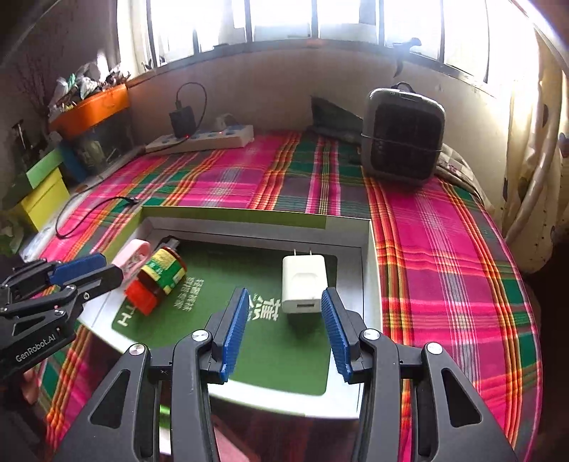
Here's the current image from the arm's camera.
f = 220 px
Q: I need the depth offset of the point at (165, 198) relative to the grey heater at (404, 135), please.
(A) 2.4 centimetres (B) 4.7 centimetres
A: (B) 4.7 centimetres
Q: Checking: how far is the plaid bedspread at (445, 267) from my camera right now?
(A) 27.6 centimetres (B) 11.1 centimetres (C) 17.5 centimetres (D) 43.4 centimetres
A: (C) 17.5 centimetres
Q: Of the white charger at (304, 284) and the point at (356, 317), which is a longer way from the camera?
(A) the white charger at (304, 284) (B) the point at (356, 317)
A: (A) the white charger at (304, 284)
